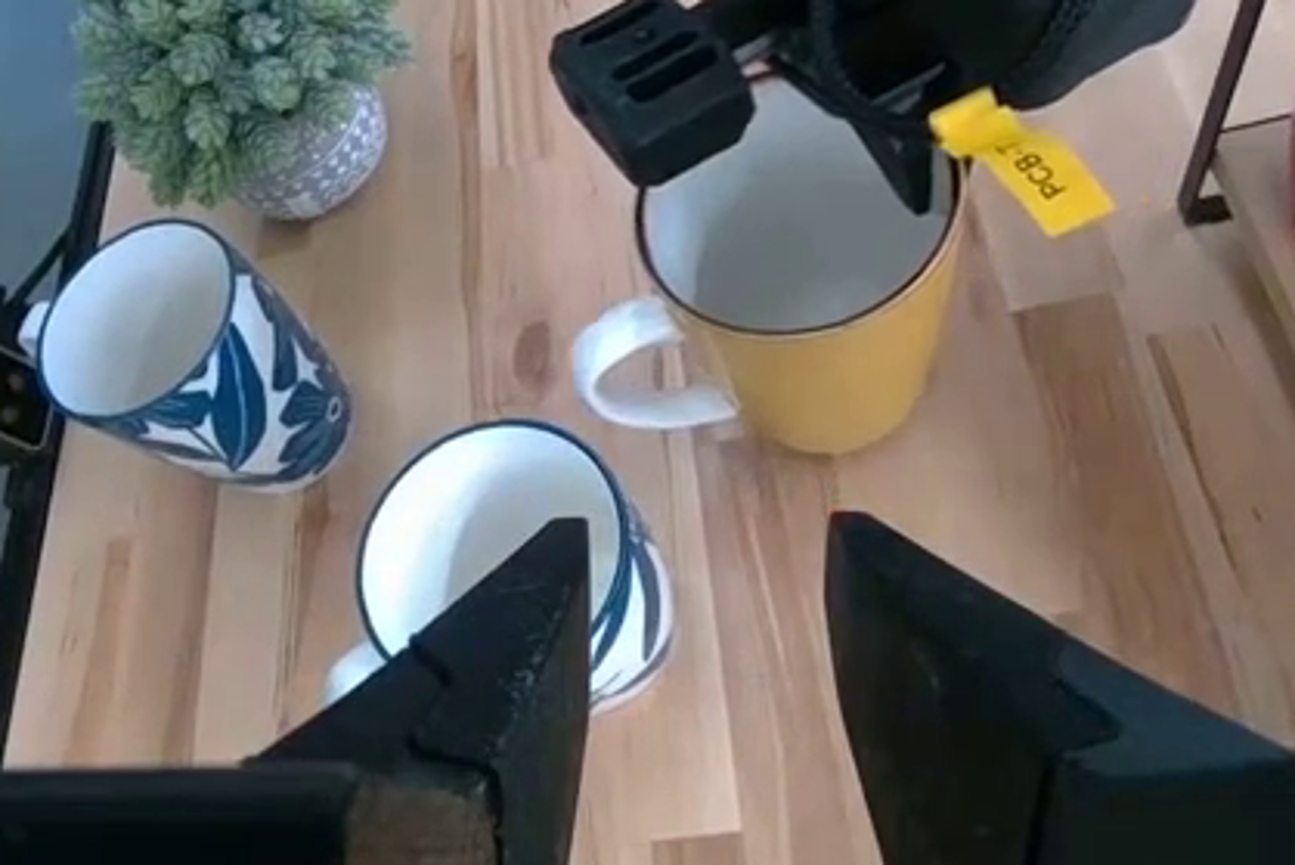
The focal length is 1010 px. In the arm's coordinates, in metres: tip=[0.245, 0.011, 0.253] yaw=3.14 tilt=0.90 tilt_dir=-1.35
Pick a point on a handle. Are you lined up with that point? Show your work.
Handle: pixel (636, 327)
Where the gripper would land if lowered vertically: (869, 816)
Error right in the picture ≈ -0.048 m
Error up in the picture ≈ 0.130 m
Picture right, in the arm's axes = (cos(yaw), sin(yaw)) = (cos(3.14), sin(3.14)) = (-1.000, 0.002)
Picture up, in the arm's axes = (-sin(yaw), cos(yaw)) = (-0.002, -1.000)
Move = error right * picture right + error up * picture up = -0.048 * (-1.000, 0.002) + 0.130 * (-0.002, -1.000) = (0.048, -0.130) m
New position = tip + move = (0.245, 0.011) + (0.048, -0.130) = (0.293, -0.119) m
Length of the move = sqrt(0.048^2 + (-0.130)^2) = 0.139 m
Lined up (within 0.02 m)? 0.139 >= 0.02, so no
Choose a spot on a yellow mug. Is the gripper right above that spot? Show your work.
Yellow mug: pixel (800, 265)
Where the gripper would land if lowered vertically: (869, 816)
Error right in the picture ≈ 0.003 m
Error up in the picture ≈ 0.155 m
Picture right, in the arm's axes = (cos(yaw), sin(yaw)) = (cos(3.14), sin(3.14)) = (-1.000, 0.002)
Picture up, in the arm's axes = (-sin(yaw), cos(yaw)) = (-0.002, -1.000)
Move = error right * picture right + error up * picture up = 0.003 * (-1.000, 0.002) + 0.155 * (-0.002, -1.000) = (-0.003, -0.155) m
New position = tip + move = (0.245, 0.011) + (-0.003, -0.155) = (0.242, -0.144) m
Length of the move = sqrt((-0.003)^2 + (-0.155)^2) = 0.155 m
Lined up (within 0.02 m)? 0.155 >= 0.02, so no
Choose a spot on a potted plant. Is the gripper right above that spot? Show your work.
Potted plant: pixel (237, 38)
Where the gripper would land if lowered vertically: (869, 816)
Error right in the picture ≈ -0.218 m
Error up in the picture ≈ 0.298 m
Picture right, in the arm's axes = (cos(yaw), sin(yaw)) = (cos(3.14), sin(3.14)) = (-1.000, 0.002)
Picture up, in the arm's axes = (-sin(yaw), cos(yaw)) = (-0.002, -1.000)
Move = error right * picture right + error up * picture up = -0.218 * (-1.000, 0.002) + 0.298 * (-0.002, -1.000) = (0.217, -0.298) m
New position = tip + move = (0.245, 0.011) + (0.217, -0.298) = (0.462, -0.287) m
Length of the move = sqrt(0.217^2 + (-0.298)^2) = 0.369 m
Lined up (within 0.02 m)? 0.369 >= 0.02, so no
